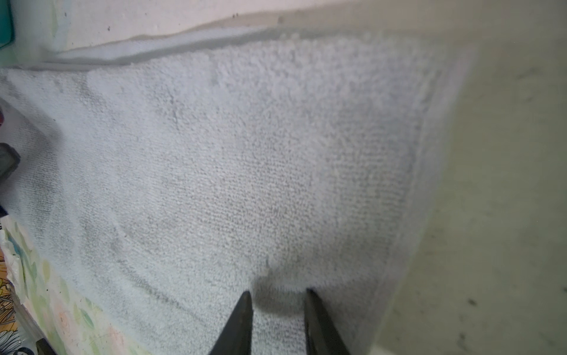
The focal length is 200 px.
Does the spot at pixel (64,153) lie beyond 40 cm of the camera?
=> no
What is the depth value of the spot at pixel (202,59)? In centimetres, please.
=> Depth: 9.2 cm.
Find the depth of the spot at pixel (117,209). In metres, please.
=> Approximately 0.137 m.
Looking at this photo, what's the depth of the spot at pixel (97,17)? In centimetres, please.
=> It's roughly 14.2 cm from the lens.
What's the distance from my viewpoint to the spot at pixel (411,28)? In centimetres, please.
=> The depth is 6.7 cm.
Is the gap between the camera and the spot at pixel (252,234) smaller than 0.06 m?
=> no
